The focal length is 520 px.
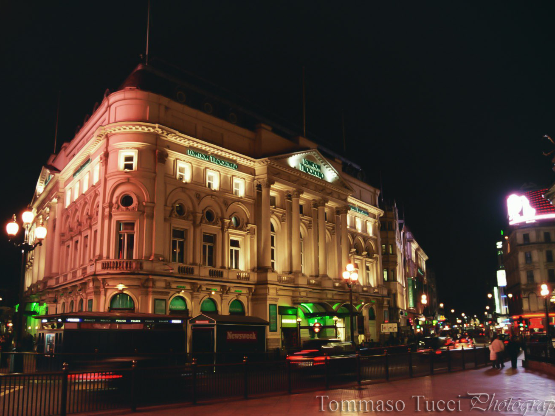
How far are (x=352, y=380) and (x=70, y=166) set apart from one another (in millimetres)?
36725

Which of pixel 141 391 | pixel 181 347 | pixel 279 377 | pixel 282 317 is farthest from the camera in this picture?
pixel 282 317

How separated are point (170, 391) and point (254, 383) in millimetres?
3168

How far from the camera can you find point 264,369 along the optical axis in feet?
61.8

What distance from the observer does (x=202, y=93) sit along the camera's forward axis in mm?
45730

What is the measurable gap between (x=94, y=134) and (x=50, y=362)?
21969mm

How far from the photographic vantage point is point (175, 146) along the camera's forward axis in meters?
41.2

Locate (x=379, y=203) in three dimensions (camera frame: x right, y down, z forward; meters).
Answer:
(15.62, -0.62, 79.96)

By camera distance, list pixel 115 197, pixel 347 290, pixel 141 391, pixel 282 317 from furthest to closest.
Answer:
pixel 347 290
pixel 282 317
pixel 115 197
pixel 141 391

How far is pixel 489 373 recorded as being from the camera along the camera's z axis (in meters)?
24.7

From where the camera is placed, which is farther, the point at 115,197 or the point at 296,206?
the point at 296,206

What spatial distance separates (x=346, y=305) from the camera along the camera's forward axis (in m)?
53.4

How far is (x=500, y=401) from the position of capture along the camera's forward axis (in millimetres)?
15061

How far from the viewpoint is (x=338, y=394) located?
18.1 m

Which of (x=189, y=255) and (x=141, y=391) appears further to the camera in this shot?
(x=189, y=255)

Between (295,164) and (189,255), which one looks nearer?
(189,255)

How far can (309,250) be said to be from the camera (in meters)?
52.4

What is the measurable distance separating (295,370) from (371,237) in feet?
162

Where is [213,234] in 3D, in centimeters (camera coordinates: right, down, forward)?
(-531, 218, 4347)

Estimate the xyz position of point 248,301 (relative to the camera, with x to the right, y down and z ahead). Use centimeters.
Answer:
(-252, 800, 4481)

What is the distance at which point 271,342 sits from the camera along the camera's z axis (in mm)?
44029

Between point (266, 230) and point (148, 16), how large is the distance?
20.7 metres

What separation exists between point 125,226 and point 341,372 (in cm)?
2310
